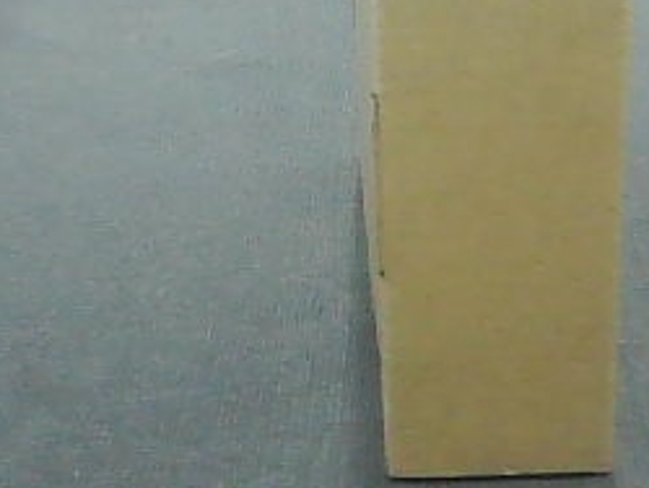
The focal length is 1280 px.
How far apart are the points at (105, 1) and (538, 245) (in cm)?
55.9
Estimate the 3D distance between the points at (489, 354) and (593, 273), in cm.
3.1
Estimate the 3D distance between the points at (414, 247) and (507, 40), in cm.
5.1
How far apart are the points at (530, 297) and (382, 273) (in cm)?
3.4
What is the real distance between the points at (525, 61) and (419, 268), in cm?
5.2
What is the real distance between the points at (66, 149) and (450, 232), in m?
0.308
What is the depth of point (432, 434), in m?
0.302
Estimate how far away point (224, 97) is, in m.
0.617
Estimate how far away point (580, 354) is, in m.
0.294
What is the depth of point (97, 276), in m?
0.433
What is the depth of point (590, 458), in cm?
30.4
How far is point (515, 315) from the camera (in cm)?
29.1
